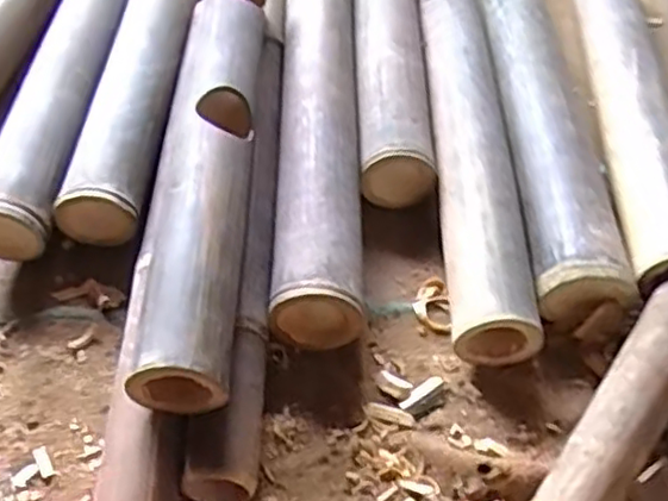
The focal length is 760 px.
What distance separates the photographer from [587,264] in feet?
2.103

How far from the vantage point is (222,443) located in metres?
0.566

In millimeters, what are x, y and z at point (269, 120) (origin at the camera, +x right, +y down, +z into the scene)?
(-65, -129, 753)

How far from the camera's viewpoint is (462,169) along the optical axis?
2.362ft

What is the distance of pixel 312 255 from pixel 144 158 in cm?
21.9

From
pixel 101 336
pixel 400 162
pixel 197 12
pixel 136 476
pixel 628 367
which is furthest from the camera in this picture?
pixel 197 12

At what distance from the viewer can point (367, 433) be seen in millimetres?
620

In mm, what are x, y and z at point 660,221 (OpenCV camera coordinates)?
(279, -25, 670)

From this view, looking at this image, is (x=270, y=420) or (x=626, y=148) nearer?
(x=270, y=420)

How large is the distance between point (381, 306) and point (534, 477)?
203 mm

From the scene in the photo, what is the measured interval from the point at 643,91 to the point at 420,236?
10.38 inches

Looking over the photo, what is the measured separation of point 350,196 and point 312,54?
202 mm

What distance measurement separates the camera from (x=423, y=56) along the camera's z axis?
842 millimetres

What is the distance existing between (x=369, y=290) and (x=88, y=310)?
0.261 m

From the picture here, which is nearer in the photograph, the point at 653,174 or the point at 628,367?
the point at 628,367

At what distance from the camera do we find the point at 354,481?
0.602 meters

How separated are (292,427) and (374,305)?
0.150 meters

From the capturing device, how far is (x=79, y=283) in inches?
27.81

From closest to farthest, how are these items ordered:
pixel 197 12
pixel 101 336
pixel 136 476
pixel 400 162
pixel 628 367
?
pixel 136 476
pixel 628 367
pixel 101 336
pixel 400 162
pixel 197 12

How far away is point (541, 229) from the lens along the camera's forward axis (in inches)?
27.22

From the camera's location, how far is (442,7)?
896 mm

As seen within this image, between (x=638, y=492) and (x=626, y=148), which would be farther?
(x=626, y=148)

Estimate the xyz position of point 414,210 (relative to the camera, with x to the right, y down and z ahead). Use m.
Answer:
(0.081, -0.041, 0.777)
